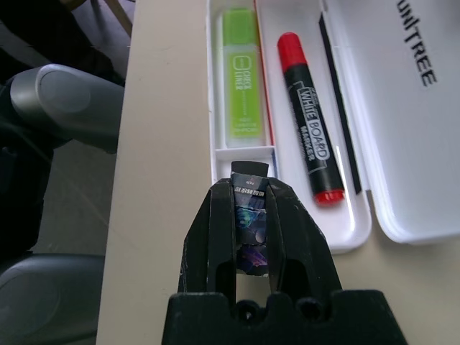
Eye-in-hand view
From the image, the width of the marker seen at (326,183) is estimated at 1.6 centimetres.
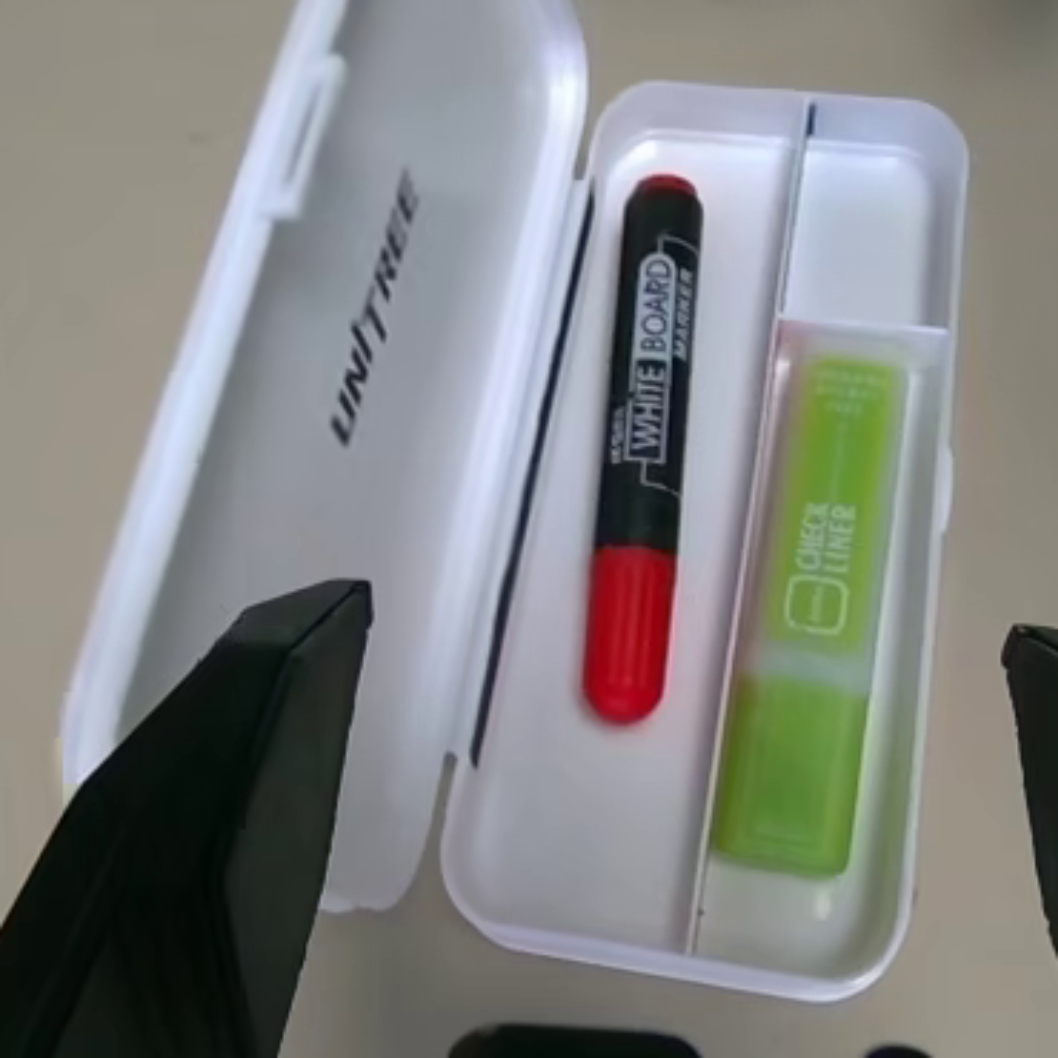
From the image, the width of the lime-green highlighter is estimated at 2.5 centimetres.
